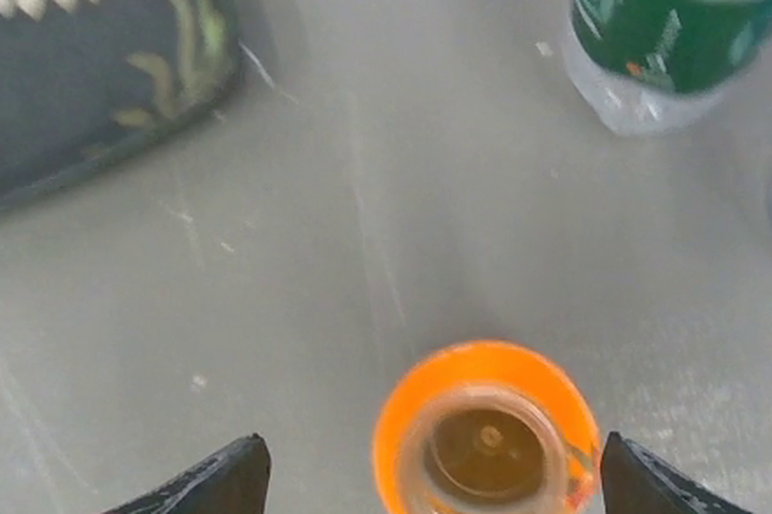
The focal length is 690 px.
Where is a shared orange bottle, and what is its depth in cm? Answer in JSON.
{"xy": [485, 451], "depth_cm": 16.1}
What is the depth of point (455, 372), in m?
0.169
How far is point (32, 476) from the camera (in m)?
0.273
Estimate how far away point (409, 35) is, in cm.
26.9
